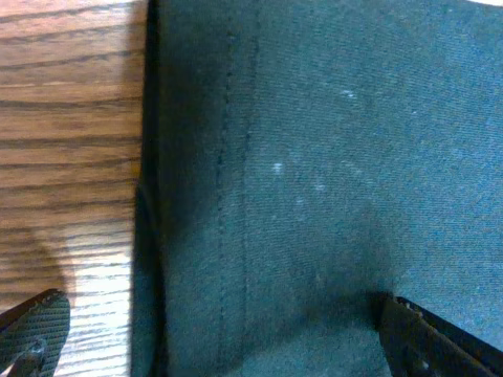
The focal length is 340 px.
**Question:** left shift needed to align gripper with the grey garment at (357, 172)? Yes or no?
**Answer:** No

**Question:** How far does the hand need to go straight ahead to be even with the grey garment at (357, 172)? No need to be exact.
**Answer:** 0.02 metres

**Question:** In the wrist camera image, does the gripper need to move up or down to point straight at the grey garment at (357, 172)?
**Answer:** Up

